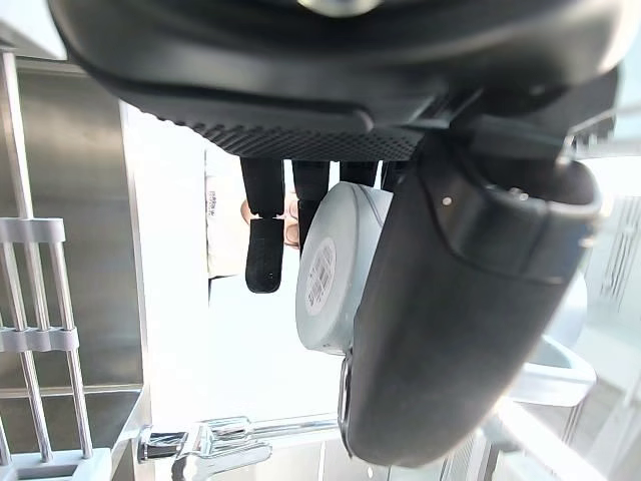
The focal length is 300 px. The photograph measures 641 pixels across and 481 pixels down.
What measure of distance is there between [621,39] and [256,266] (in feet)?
0.429

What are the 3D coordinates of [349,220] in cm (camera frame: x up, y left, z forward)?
(1.0, -0.5, 9.4)

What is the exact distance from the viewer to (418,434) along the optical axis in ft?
0.224

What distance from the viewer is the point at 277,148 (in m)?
0.083

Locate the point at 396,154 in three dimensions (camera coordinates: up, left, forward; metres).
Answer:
(0.029, -0.018, 0.087)

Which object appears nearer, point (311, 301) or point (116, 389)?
point (311, 301)

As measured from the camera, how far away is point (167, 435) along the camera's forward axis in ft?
1.275

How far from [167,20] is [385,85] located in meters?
0.029

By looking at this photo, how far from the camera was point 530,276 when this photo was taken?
47mm

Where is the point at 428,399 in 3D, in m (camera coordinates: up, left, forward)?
(-0.030, -0.019, 0.062)

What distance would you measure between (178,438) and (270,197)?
39.4cm

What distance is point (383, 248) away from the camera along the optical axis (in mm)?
62

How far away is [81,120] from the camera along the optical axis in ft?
0.953

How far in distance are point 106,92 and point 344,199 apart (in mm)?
334

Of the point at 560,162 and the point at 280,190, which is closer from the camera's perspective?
the point at 560,162

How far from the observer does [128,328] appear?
1.166 ft

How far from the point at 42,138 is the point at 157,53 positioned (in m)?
0.356

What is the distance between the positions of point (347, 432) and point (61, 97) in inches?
14.98

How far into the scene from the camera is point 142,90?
0.149ft

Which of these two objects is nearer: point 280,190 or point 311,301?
point 311,301

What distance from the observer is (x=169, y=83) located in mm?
44

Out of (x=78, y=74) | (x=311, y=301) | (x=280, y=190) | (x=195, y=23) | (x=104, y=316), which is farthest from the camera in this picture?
(x=104, y=316)

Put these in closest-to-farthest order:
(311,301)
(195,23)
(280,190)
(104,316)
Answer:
(195,23) → (311,301) → (280,190) → (104,316)
